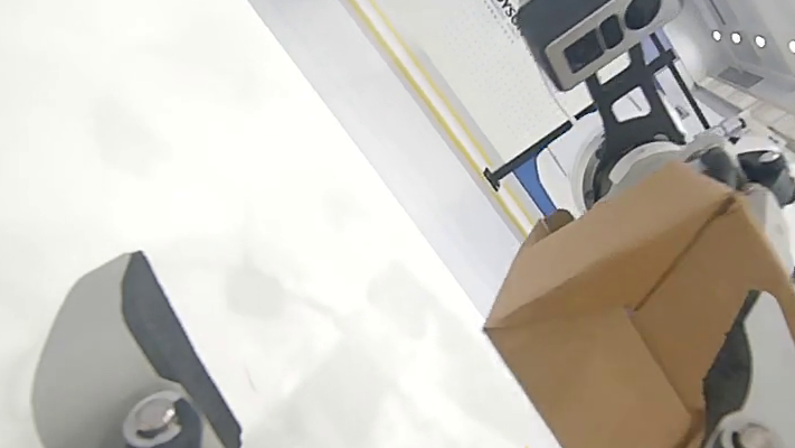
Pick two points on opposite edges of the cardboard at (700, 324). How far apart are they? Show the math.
Physical size ≈ 8.1 cm
Opposite edges: (540, 414), (788, 276)
Size in pixels = √((788 - 540)² + (414 - 276)²) = 284 px
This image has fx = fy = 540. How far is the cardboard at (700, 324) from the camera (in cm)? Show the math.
Distance from the camera = focal length × physical size / size in pixels = 540 × 8.1 / 284 = 15.4 cm
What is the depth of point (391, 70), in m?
2.833
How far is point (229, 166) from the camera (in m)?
0.416
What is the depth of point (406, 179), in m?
2.280
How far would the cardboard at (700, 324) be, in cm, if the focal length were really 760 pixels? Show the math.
Distance from the camera = focal length × physical size / size in pixels = 760 × 8.1 / 284 = 21.7 cm
